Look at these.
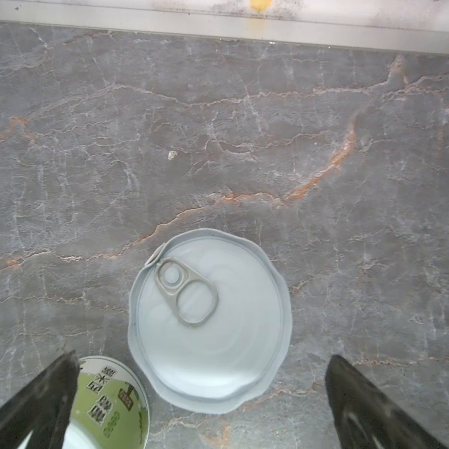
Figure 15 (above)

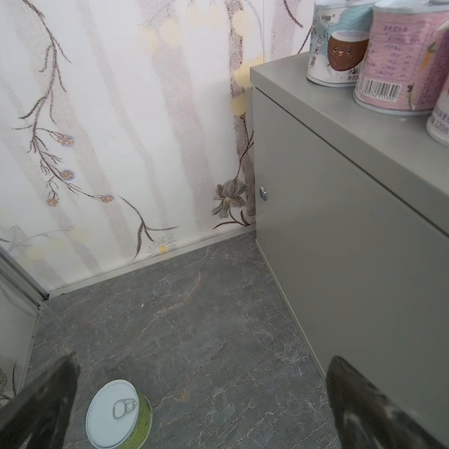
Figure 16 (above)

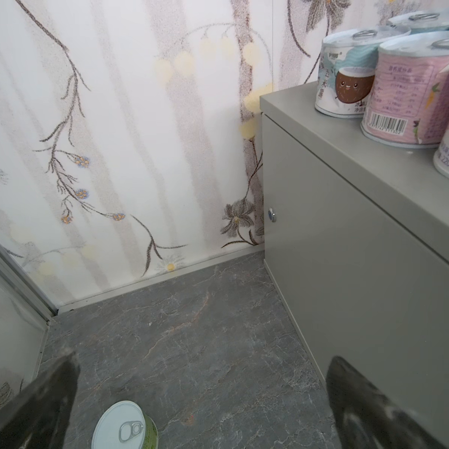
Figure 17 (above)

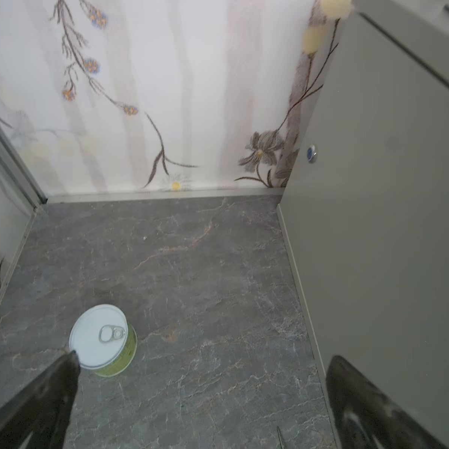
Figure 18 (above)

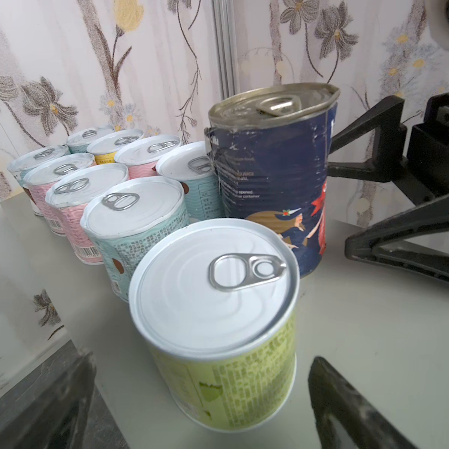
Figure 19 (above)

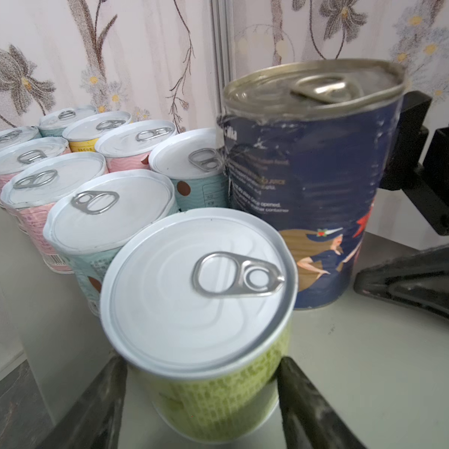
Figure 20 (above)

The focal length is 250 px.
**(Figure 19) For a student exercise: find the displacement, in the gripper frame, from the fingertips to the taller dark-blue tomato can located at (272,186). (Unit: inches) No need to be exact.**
It needs 2 in right, 2 in up and 3 in forward.

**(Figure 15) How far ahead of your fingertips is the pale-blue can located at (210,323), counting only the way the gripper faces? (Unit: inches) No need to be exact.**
1 in.

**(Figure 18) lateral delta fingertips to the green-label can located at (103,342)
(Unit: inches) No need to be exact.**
About 5 in left.

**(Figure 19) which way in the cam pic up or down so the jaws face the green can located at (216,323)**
Shift up.

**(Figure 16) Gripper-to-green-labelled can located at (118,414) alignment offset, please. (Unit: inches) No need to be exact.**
Translate 4 in left and 11 in down.

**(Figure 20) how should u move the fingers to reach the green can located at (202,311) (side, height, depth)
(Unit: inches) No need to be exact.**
The move is 0 in right, 1 in up and 0 in forward.

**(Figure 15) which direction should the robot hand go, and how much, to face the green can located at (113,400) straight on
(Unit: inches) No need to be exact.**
Move the gripper 2 in left and 2 in down.

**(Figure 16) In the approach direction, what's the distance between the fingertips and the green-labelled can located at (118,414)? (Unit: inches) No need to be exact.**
5 in in the pointing direction.

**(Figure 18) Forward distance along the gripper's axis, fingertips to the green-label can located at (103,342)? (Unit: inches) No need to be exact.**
Around 7 in to go.

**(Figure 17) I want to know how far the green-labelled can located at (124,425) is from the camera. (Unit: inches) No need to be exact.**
Approximately 14 in.

